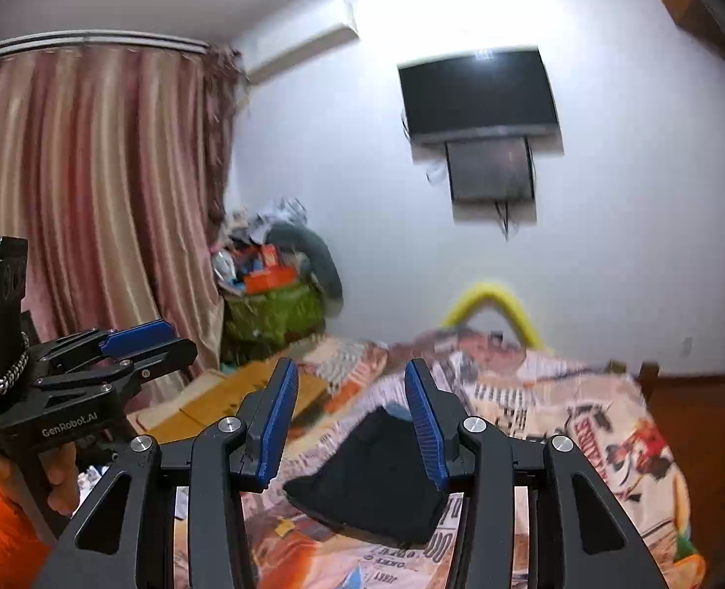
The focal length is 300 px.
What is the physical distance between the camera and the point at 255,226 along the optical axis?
182.8cm

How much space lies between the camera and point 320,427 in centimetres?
66.1

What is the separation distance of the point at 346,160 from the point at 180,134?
3.666ft

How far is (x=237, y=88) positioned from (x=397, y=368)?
2292 millimetres

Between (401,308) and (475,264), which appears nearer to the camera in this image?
(475,264)

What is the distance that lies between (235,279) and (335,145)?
0.980 metres

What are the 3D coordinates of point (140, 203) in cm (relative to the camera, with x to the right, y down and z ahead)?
(-126.3, -52.6, 134.1)

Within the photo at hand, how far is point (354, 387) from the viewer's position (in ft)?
3.233

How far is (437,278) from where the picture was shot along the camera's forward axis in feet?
5.188

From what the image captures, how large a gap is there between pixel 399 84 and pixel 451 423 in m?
1.725

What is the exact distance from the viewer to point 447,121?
1.254m

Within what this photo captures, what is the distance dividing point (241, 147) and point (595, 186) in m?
2.265

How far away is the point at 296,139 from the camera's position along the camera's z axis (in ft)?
5.667

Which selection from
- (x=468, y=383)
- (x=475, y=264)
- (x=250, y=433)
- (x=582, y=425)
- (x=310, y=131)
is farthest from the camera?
(x=310, y=131)

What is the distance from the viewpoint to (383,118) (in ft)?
4.747

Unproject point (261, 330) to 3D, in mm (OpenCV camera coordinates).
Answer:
(-573, 207, 1650)

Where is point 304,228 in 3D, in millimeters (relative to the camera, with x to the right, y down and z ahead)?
(-340, -390, 1729)

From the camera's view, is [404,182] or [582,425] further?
[404,182]

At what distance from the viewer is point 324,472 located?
1.493 ft

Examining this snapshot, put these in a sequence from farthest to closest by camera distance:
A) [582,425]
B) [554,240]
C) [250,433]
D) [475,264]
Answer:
[475,264] > [554,240] > [582,425] > [250,433]

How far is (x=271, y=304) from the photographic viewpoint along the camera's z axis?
1.560 meters

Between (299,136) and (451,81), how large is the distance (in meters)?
0.998

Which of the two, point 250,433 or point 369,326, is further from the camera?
point 369,326
